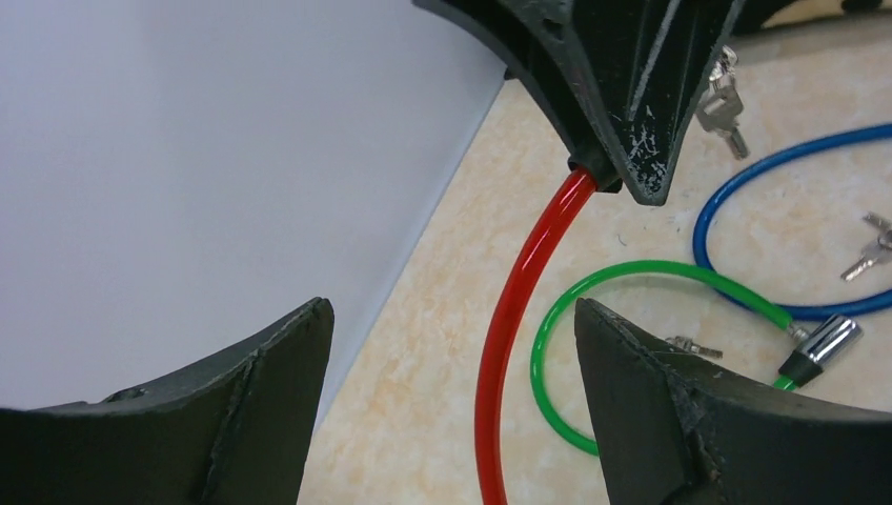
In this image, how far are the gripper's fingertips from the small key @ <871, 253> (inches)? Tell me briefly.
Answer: approx 15.0 inches
